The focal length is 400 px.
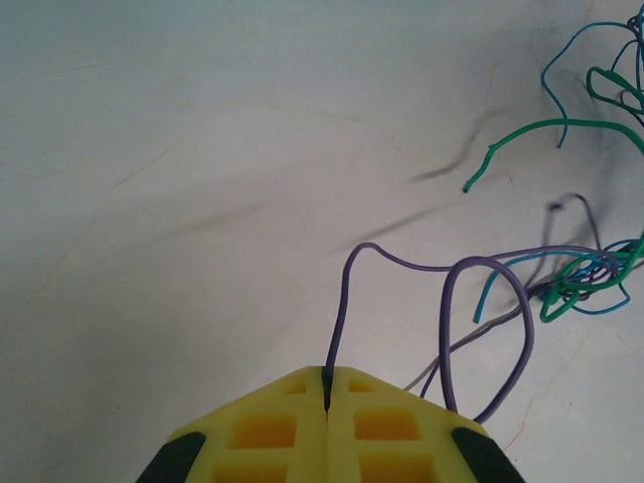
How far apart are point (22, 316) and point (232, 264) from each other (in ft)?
0.22

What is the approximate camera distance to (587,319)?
0.23 metres

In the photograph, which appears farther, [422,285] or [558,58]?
[558,58]

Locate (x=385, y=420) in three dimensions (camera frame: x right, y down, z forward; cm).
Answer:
(1.2, 3.3, 7.3)

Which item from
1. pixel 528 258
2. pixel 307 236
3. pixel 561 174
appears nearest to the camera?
pixel 307 236

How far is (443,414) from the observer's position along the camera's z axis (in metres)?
0.07

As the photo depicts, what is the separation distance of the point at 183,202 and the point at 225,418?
10.0cm

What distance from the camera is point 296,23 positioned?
0.638 feet

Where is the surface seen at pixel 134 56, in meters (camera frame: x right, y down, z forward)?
(-0.075, -0.073, 0.156)

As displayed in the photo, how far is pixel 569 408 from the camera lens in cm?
20.9

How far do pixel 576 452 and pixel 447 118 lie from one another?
0.19 metres

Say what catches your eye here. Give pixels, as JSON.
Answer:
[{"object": "cables", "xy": [581, 282]}]

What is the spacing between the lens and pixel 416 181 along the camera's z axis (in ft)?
0.66

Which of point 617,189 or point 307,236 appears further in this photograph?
point 617,189

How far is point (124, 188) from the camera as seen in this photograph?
0.468 ft

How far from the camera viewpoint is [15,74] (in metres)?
0.14

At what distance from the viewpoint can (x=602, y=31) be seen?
0.33 m

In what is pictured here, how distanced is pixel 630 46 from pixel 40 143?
44.2 cm
